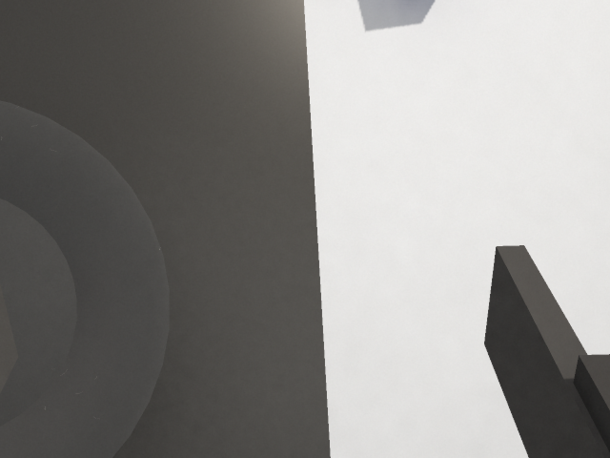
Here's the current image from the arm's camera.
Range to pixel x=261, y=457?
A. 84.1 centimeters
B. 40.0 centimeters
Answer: B
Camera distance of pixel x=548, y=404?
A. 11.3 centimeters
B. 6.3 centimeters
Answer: A
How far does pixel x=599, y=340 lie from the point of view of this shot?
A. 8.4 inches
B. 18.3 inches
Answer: B
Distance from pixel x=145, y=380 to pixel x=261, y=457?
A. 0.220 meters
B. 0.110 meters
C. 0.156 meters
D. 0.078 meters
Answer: D
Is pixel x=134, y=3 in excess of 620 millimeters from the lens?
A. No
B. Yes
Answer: A
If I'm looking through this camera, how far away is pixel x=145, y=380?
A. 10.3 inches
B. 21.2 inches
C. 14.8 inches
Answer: C
